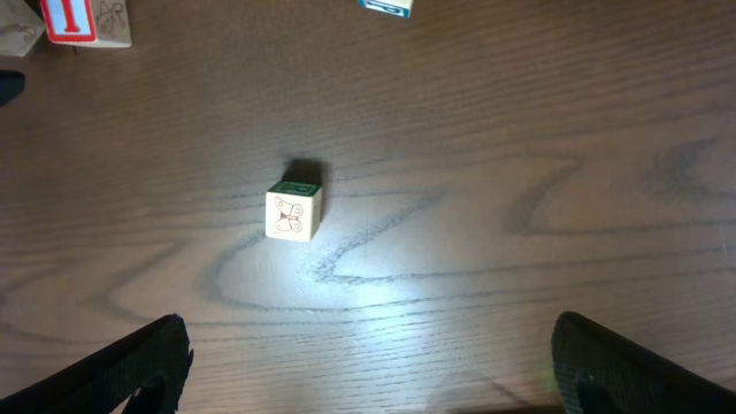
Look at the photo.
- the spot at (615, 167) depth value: 0.234 metres.
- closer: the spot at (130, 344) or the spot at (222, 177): The spot at (130, 344).
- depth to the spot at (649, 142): 0.228 metres.
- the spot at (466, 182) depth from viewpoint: 0.247 metres.
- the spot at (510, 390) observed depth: 0.293 metres.
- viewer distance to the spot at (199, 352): 0.312 metres.
